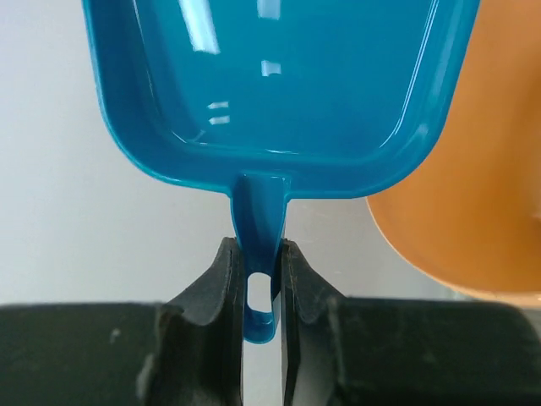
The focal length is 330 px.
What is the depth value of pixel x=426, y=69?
10.4 cm
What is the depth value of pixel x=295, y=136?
11.9 cm
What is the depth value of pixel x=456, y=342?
3.1 cm
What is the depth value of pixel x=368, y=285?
44.9 cm
